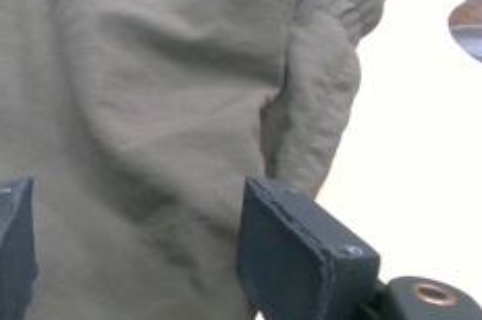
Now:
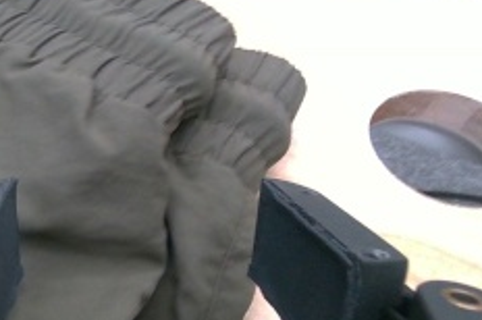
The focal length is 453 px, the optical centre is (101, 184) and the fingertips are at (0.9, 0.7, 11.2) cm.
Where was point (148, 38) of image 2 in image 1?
out of view
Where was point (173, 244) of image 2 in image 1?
[289, 68]
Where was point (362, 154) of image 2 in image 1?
[440, 41]
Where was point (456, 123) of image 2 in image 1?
out of view
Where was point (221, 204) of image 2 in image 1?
[330, 42]
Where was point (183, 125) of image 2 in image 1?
out of view
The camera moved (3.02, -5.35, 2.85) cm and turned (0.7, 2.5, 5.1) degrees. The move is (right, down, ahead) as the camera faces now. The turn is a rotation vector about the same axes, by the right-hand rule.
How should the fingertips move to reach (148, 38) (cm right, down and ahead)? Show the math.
In image 1: out of view, so can't triangulate
Depth ≈ 15.3 cm
Right of the camera = (x - centre x) * depth / focal length = (148 - 101) * 15.3 / 453 = 1.6 cm
Down from the camera = (y - centre y) * depth / focal length = (38 - 184) * 15.3 / 453 = -4.9 cm
Offset = (right, down, depth) - fingertips = (1.6, -4.9, 15.3) - (0.9, 0.7, 11.2) = (0.7, -5.6, 4.1) cm
Between the fingers? no
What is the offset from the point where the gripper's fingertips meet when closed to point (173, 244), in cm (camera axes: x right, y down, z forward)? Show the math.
In image 1: (289, 68)
Lens distortion: small
Corrected for the turn = (289, 68) rotated by (-0.7, -2.5, -5.1) degrees = (255, 61)
Disparity in y = 61 - 244 = -183 px
Pixels from centre = 61 - 184 = -123 px
Depth = (focal length * move down - pixels from centre * move ahead) / disparity = (453 * (-5.35) - (-123) * 2.85) / (-183) = (-2423.55 - (-350.55)) / (-183) = -2073 / (-183) = 11.3 cm
Right of the camera = (x - centre x) * depth / focal length = (173 - 101) * 11.3 / 453 = 1.8 cm
Down from the camera = (y - centre y) * depth / focal length = (244 - 184) * 11.3 / 453 = 1.5 cm
Offset = (right, down, depth) - fingertips = (1.8, 1.5, 11.3) - (0.9, 0.7, 11.2) = (0.9, 0.8, 0.1) cm
Between the fingers? yes
